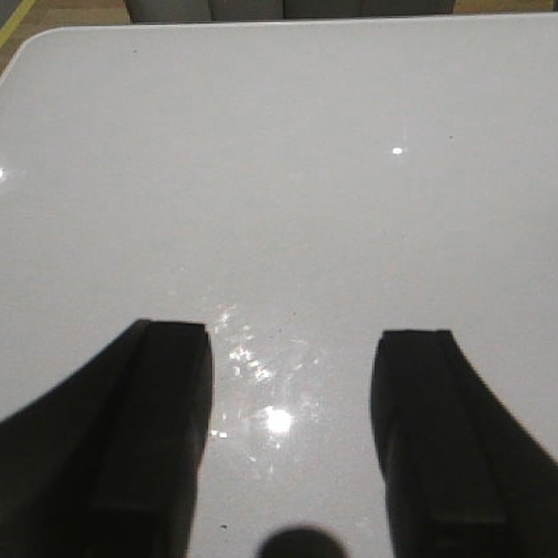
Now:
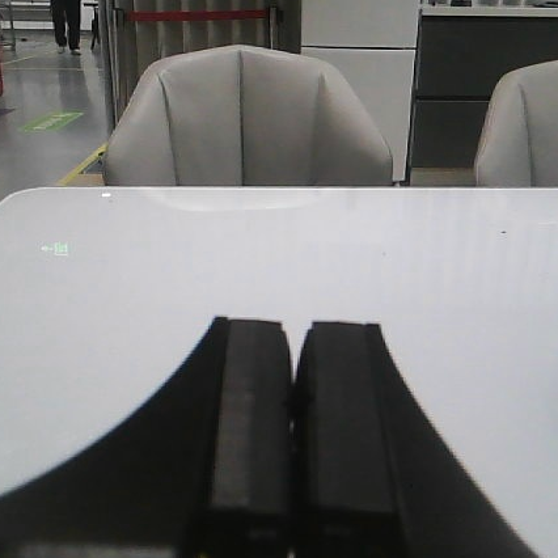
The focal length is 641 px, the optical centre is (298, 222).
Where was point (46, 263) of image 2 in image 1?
[77, 156]
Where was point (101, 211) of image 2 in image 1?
[128, 68]
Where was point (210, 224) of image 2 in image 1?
[251, 89]
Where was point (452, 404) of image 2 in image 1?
[523, 378]
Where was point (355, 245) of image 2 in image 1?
[417, 122]
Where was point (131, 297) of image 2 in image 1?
[173, 211]
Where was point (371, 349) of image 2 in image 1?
on the gripper
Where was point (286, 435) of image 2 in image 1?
on the gripper
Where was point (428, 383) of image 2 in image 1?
[498, 346]
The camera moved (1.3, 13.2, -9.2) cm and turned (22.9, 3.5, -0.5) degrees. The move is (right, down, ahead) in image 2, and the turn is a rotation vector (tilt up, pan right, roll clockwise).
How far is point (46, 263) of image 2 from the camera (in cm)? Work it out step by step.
In image 1: (77, 156)
Lens distortion: small
With the camera's turn undone = (77, 156) rotated by (-22.9, -3.5, 0.5) degrees = (21, 418)
Shift in y = 418 - 263 = 155 px
Pixels from centre = 418 - 222 = 196 px
Depth = (focal length * move down - pixels from centre * move ahead) / shift = (641 * 13.2 - 196 * (-9.2)) / 155 = (8461.2 - (-1803.2)) / 155 = 10264.4 / 155 = 66.2 cm
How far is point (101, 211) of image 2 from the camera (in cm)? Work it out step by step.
In image 1: (128, 68)
Lens distortion: small
With the camera's turn undone = (128, 68) rotated by (-22.9, -3.5, 0.5) degrees = (88, 326)
Shift in y = 326 - 211 = 115 px
Pixels from centre = 326 - 222 = 104 px
Depth = (focal length * move down - pixels from centre * move ahead) / shift = (641 * 13.2 - 104 * (-9.2)) / 115 = (8461.2 - (-956.8)) / 115 = 9418 / 115 = 81.9 cm
